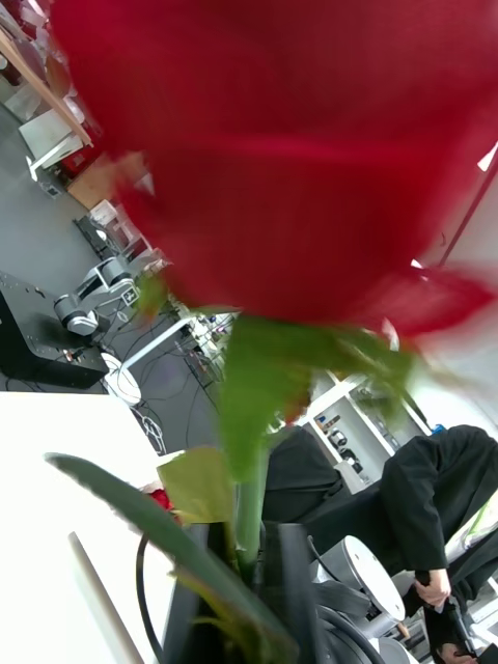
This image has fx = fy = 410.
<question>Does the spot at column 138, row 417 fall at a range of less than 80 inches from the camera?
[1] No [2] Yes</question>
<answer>[1]</answer>
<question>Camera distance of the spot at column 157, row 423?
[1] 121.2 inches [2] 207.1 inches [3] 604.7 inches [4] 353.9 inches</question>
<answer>[1]</answer>
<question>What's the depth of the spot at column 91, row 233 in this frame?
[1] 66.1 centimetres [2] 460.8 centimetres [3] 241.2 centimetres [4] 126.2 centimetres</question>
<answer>[2]</answer>
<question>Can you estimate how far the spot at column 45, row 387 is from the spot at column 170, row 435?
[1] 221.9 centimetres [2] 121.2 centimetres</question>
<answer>[2]</answer>
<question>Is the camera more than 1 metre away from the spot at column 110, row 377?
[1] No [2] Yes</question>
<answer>[2]</answer>
